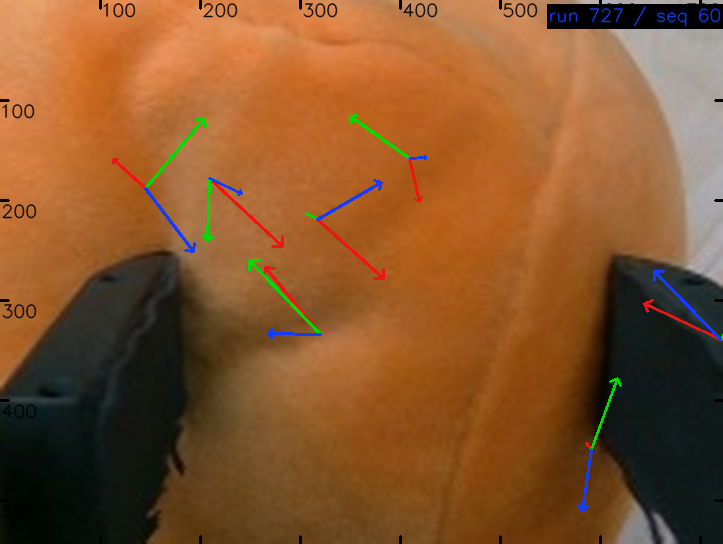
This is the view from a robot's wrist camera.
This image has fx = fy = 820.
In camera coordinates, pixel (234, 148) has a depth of 8.7 centimeters.
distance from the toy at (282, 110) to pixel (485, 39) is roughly 2.7 centimeters
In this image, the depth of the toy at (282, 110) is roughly 8.6 centimeters.
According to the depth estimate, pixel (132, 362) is 7.3 centimeters from the camera.
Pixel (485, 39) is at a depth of 9.6 centimeters.
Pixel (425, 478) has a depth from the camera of 8.9 centimeters.
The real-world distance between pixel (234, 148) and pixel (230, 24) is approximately 1.3 centimeters.
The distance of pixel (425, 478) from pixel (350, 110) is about 4.0 centimeters.
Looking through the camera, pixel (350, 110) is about 8.5 centimeters away.
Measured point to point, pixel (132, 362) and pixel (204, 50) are 3.5 centimeters apart.
